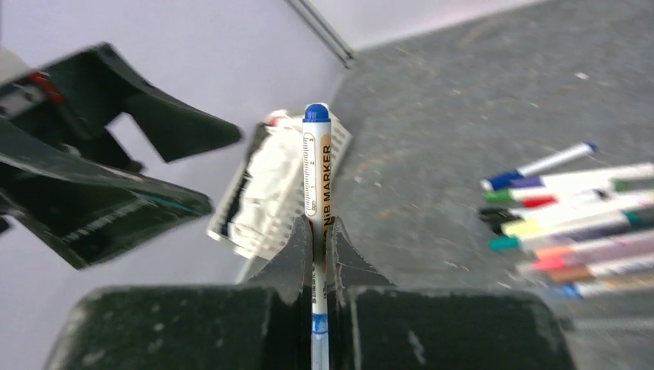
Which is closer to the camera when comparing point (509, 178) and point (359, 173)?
point (509, 178)

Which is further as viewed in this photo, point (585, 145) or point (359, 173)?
point (359, 173)

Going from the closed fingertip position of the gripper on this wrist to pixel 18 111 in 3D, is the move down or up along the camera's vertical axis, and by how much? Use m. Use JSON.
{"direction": "up", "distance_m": 0.059}

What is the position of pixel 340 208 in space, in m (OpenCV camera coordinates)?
(0.025, 0.038, 0.561)

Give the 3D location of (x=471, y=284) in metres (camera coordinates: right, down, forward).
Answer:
(0.158, 0.107, 0.359)

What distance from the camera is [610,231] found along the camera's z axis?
293 mm

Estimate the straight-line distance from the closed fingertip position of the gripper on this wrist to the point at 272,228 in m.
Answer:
0.397

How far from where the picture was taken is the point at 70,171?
16.6 cm

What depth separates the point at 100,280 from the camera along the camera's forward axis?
22.64 inches

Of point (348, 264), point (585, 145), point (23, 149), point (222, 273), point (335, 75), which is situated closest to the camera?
point (348, 264)

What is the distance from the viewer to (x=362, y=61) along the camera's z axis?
2.441ft

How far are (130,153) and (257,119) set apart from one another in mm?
258

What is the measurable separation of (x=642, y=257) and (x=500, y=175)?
0.480 ft

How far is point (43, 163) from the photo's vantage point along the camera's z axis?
0.531 ft

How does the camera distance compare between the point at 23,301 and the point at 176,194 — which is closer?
the point at 176,194

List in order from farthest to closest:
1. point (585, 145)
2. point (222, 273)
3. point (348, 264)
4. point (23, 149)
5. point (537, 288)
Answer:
point (222, 273) → point (585, 145) → point (537, 288) → point (23, 149) → point (348, 264)

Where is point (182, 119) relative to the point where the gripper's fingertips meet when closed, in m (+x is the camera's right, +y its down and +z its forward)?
(-0.110, -0.069, 0.111)

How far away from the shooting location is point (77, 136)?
222mm

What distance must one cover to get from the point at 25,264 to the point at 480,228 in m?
0.657

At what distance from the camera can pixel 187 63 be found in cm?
62.4

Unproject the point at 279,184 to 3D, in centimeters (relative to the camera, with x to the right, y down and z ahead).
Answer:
(-7.8, -0.3, 56.8)

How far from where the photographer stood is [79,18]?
0.516 m

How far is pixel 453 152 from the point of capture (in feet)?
1.500

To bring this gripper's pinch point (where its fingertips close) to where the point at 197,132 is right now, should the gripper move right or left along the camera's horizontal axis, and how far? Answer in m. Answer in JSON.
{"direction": "left", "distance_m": 0.101}

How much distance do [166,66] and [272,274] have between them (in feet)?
2.082

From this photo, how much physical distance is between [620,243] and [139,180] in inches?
14.59

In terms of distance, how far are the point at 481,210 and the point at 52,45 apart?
2.136 ft
